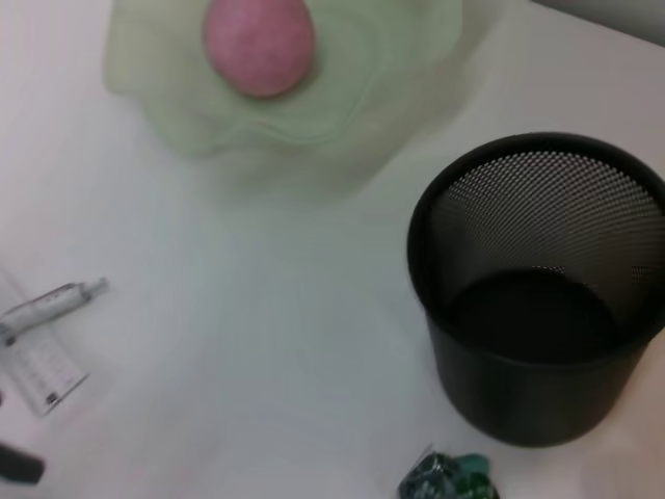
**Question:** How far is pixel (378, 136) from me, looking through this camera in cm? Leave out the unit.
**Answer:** 36

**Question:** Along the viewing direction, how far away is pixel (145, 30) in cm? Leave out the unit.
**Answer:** 39

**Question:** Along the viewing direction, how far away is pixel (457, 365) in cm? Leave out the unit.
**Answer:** 21

